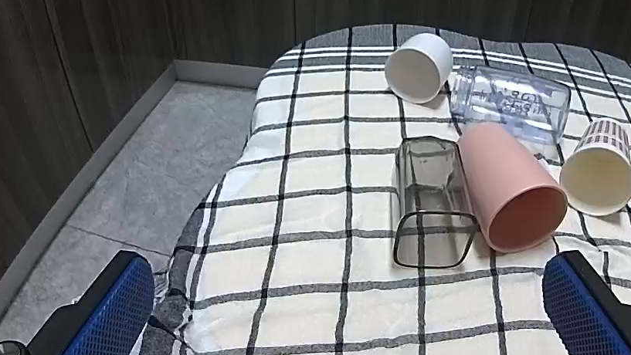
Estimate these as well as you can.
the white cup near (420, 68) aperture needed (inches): 3.3
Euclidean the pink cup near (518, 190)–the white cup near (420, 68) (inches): 8.6
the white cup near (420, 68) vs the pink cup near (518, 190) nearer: pink cup
